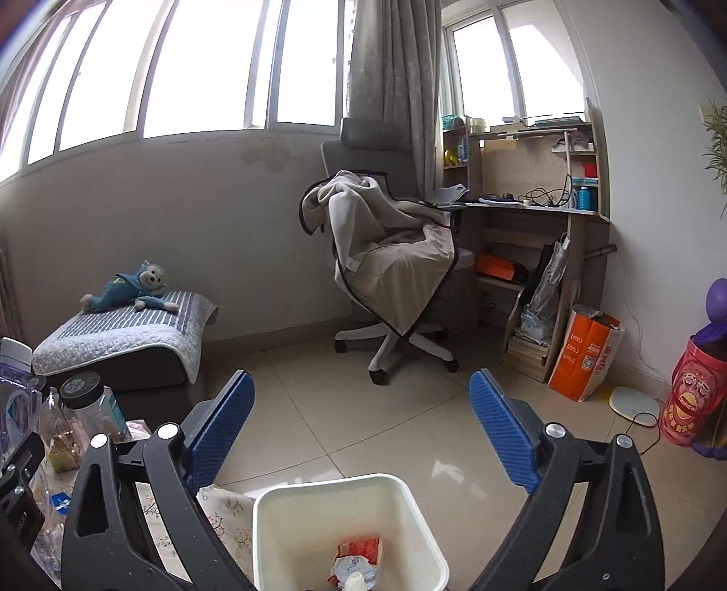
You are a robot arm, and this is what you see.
> the depth at point 437,368? Round it. Don't use digits.
One hundred fifteen centimetres
> the depth at the white bin at 272,522? Round it. Don't use digits.
Thirty centimetres
> the depth at point 446,109? Round it. Don't use digits.
One hundred fifty-seven centimetres
> the depth at point 400,333? Round it. Don't use digits.
Ninety centimetres
> the depth at point 450,468? Round it. Don't use digits.
Sixty-three centimetres
